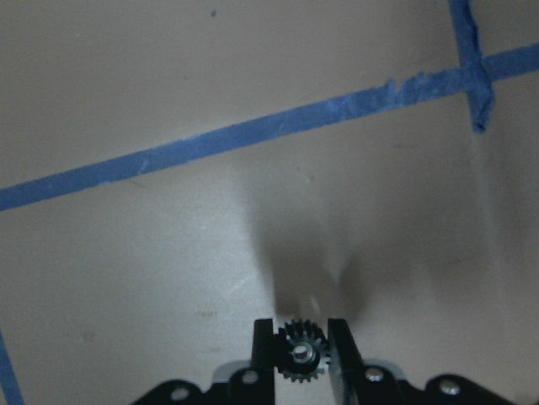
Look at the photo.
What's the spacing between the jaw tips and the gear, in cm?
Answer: 1.2 cm.
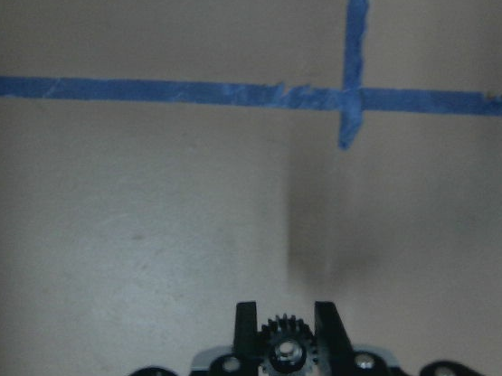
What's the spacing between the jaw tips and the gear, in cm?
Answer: 1.1 cm.
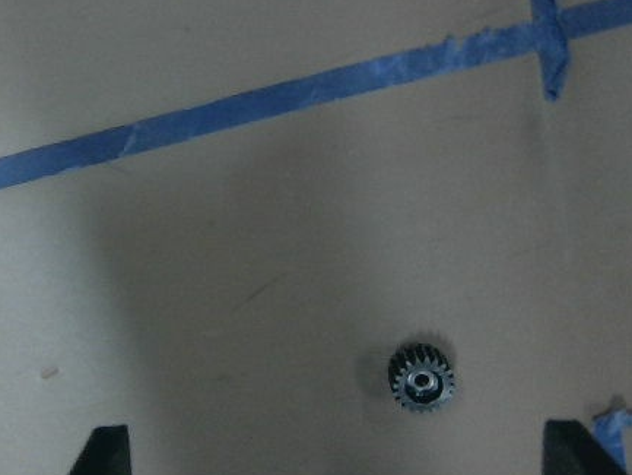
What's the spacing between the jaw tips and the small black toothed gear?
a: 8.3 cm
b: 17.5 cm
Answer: a
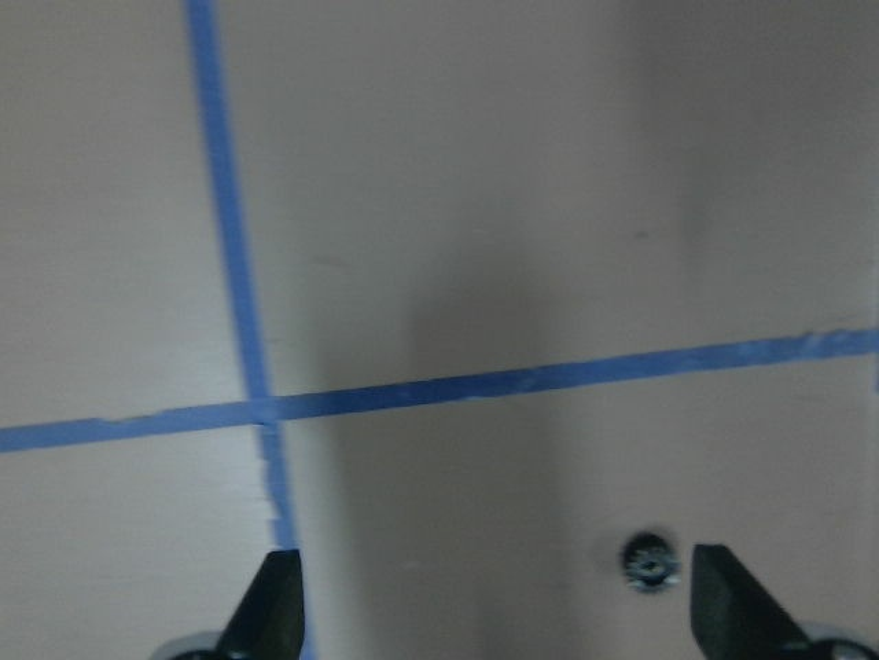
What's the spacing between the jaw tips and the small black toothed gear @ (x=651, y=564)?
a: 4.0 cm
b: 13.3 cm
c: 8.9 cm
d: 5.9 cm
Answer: b
